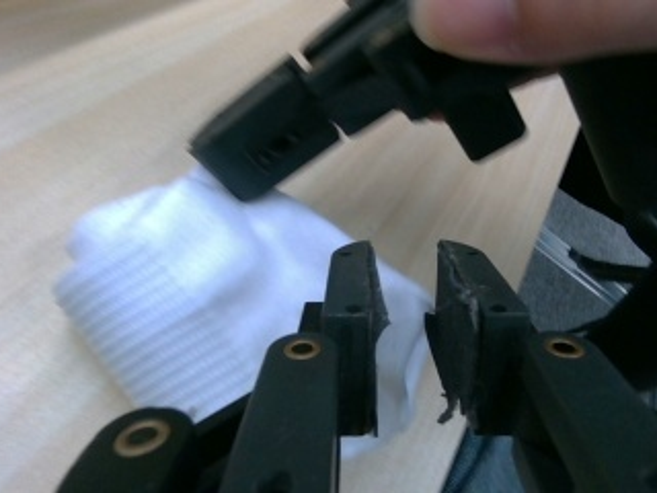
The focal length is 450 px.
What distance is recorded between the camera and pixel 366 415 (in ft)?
0.252

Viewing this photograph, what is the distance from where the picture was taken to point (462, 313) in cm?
8.4

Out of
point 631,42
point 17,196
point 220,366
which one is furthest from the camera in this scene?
point 17,196

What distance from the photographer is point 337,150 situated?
216 millimetres

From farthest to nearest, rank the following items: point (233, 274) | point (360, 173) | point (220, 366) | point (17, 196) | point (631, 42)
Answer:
point (360, 173), point (17, 196), point (233, 274), point (220, 366), point (631, 42)

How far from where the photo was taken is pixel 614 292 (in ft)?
3.757

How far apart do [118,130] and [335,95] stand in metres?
0.109

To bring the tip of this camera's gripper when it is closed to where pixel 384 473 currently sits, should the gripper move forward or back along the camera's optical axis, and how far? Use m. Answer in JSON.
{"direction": "forward", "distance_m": 0.039}

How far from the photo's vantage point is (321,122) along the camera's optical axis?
12.0 cm

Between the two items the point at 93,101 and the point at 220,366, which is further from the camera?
the point at 93,101

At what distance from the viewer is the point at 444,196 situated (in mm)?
227

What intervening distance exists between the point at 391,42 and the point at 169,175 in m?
0.115

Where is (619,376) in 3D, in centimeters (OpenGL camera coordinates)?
(4.1, -1.9, -5.9)

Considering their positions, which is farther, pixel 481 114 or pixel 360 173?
pixel 360 173

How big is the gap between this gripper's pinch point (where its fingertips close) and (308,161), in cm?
4.3

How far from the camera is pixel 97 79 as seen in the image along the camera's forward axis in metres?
0.188

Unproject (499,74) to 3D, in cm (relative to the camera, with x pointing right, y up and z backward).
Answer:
(3.7, 3.7, -9.2)

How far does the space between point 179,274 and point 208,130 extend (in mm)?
42

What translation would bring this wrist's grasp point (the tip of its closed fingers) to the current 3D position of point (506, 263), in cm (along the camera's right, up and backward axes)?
(7.1, -0.1, -10.8)

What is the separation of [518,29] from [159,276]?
9.9 cm

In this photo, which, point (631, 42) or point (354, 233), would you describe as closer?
point (631, 42)

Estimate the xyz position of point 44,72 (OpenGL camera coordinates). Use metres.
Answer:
(-0.108, 0.067, -0.181)

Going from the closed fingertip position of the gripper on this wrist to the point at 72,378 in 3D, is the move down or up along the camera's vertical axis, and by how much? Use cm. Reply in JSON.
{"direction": "down", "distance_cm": 3.1}

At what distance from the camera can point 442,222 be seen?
0.715 ft

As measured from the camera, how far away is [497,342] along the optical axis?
7.4cm

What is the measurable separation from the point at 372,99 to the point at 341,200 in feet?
0.316
